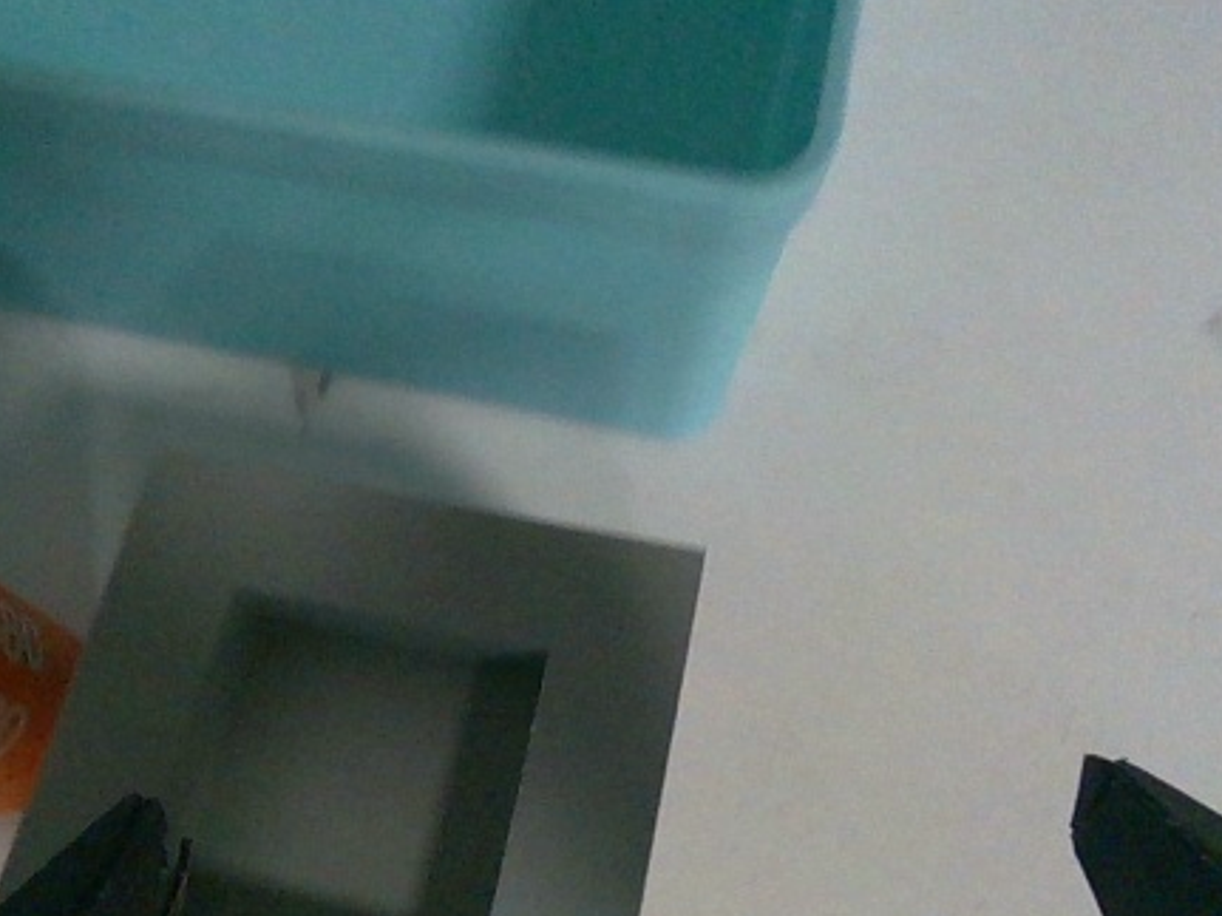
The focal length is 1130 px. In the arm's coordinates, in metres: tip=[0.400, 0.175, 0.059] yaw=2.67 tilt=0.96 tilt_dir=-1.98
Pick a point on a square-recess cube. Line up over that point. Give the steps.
Square-recess cube: at (585, 710)
Going straight down, the gripper lands at: (576, 889)
Error right in the image ≈ 0.002 m
Error up in the image ≈ 0.025 m
Image right, in the arm's axes = (cos(yaw), sin(yaw)) = (cos(2.67), sin(2.67)) = (-0.891, 0.454)
Image up, in the arm's axes = (-sin(yaw), cos(yaw)) = (-0.454, -0.891)
Move = error right * image right + error up * image up = 0.002 * (-0.891, 0.454) + 0.025 * (-0.454, -0.891) = (-0.013, -0.021) m
Goal = tip + move = (0.400, 0.175) + (-0.013, -0.021) = (0.387, 0.154) m
Distance to move = sqrt((-0.013)^2 + (-0.021)^2) = 0.025 m
Lined up before moving (within 0.02 m)? 0.025 >= 0.02, so no
